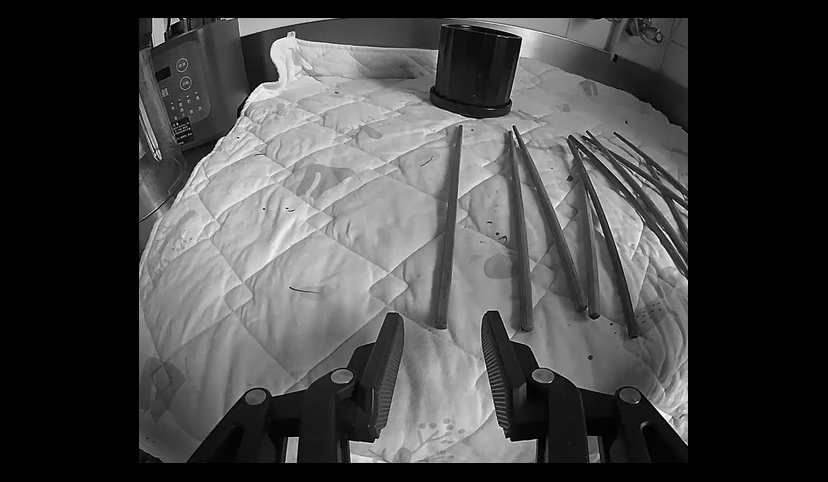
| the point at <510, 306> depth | 15.8 centimetres |
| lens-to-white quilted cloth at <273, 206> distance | 21.2 centimetres |
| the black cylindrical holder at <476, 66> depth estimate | 30.1 centimetres |
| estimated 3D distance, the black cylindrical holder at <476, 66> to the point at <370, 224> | 24.1 centimetres |
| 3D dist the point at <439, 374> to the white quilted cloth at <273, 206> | 17.1 centimetres |
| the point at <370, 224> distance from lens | 20.0 centimetres |
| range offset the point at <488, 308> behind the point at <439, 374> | 2.5 centimetres |
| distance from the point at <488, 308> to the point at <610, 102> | 56.1 centimetres |
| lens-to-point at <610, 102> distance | 45.3 centimetres |
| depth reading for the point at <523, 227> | 19.9 centimetres |
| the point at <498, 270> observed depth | 17.5 centimetres |
